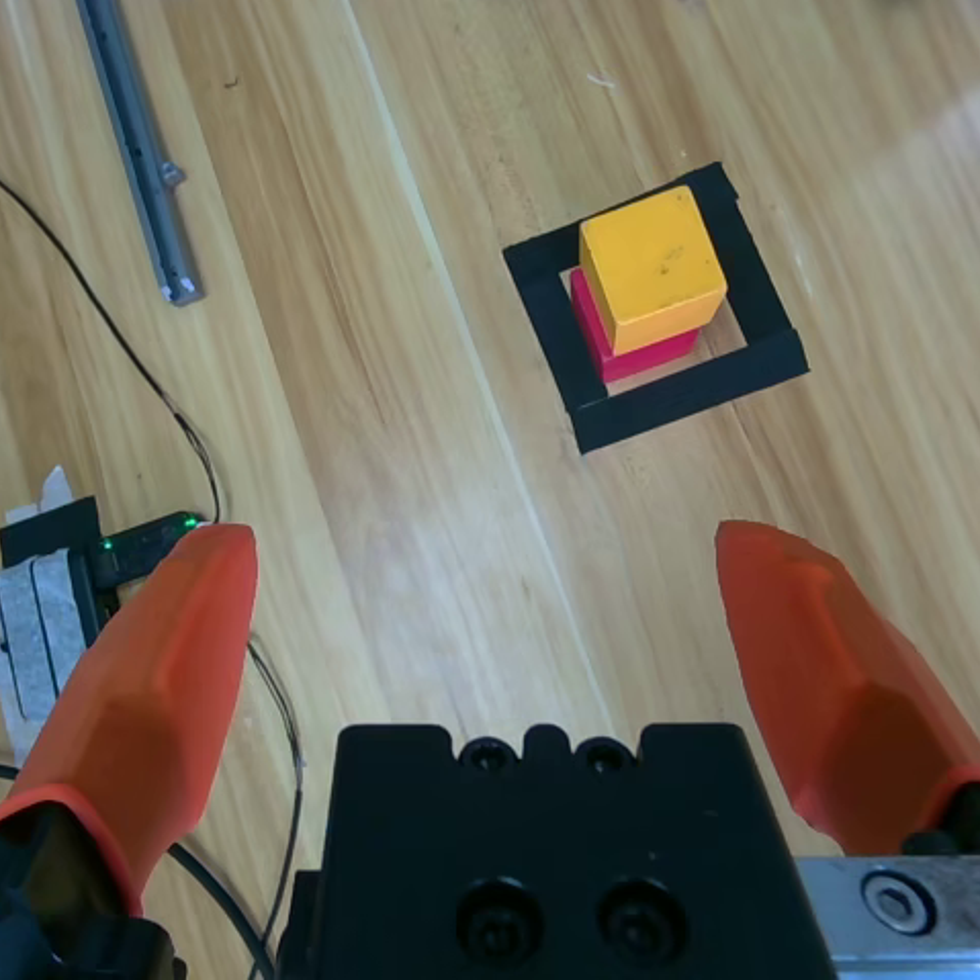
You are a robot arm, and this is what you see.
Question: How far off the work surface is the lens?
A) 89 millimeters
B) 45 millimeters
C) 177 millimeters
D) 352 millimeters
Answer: D

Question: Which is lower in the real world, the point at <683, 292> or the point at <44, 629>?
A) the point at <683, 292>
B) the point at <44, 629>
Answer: B

